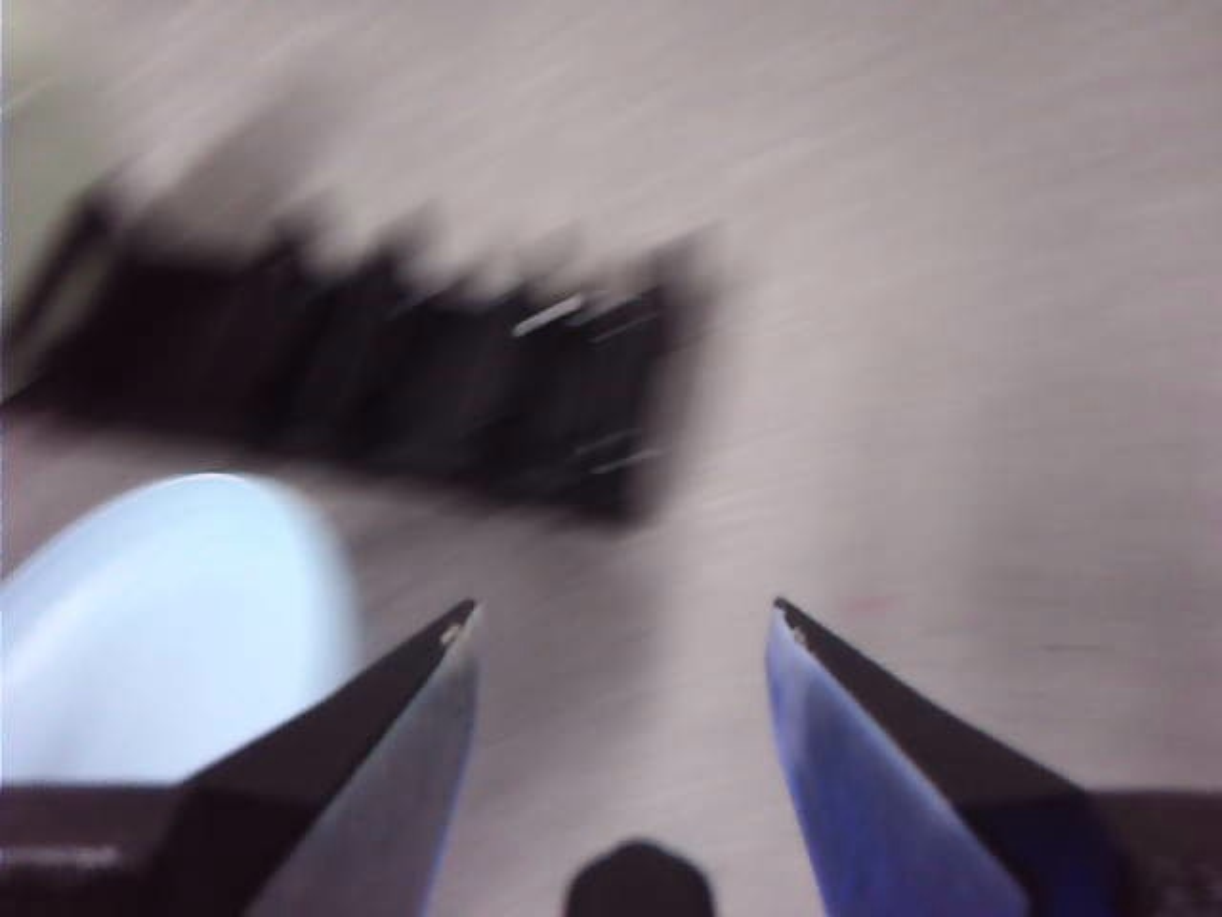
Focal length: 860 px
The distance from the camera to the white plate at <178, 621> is 282 mm.
